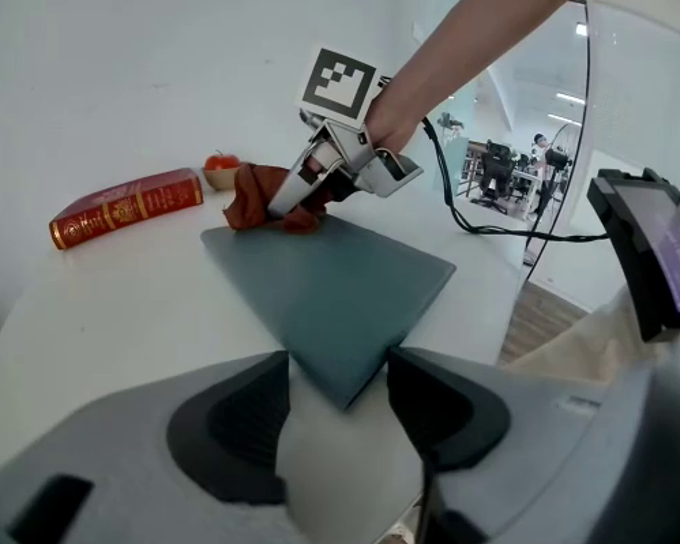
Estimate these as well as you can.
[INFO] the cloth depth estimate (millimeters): 208
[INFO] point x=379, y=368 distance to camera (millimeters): 104
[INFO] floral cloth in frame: NO
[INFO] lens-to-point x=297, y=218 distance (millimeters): 228
